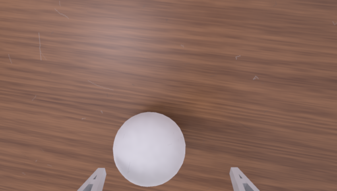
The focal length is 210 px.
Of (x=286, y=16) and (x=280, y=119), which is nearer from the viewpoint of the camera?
(x=286, y=16)

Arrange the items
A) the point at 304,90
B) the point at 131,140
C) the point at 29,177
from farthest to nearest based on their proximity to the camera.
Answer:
the point at 29,177, the point at 304,90, the point at 131,140

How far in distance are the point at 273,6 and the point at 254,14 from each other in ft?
0.042

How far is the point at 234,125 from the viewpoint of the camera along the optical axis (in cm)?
17.9

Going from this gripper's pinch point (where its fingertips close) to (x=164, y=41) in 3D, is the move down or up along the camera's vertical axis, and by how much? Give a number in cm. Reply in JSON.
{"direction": "up", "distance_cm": 9.3}

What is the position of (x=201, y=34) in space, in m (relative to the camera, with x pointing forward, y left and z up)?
(0.159, -0.025, 0.047)

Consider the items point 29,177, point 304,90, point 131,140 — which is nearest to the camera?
point 131,140

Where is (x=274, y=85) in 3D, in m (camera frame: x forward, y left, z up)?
(0.163, -0.083, 0.008)

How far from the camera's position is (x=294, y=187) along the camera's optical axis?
7.47 inches

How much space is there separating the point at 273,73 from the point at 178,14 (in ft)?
0.281

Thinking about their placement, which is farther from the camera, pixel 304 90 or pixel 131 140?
pixel 304 90

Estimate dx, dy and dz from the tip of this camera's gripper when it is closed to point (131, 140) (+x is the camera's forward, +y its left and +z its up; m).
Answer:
(0.004, 0.025, 0.020)

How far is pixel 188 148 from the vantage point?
0.193 m

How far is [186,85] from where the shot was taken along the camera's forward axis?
0.569 feet

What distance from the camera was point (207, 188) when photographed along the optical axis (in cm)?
20.4

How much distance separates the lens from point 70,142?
210 millimetres

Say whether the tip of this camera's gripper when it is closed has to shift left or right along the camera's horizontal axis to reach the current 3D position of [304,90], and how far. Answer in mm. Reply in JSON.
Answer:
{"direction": "right", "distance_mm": 106}

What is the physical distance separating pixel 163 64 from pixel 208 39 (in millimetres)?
41

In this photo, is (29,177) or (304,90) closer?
(304,90)

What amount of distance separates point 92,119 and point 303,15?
19.3 cm

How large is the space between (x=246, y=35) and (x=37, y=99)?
196 mm

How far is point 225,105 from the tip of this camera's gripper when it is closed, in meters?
0.074

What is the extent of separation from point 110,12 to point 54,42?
58mm

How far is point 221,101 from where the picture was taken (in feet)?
0.569

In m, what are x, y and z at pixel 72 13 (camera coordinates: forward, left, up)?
(0.168, 0.078, 0.066)

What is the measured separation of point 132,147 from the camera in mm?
139

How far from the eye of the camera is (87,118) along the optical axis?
198 mm
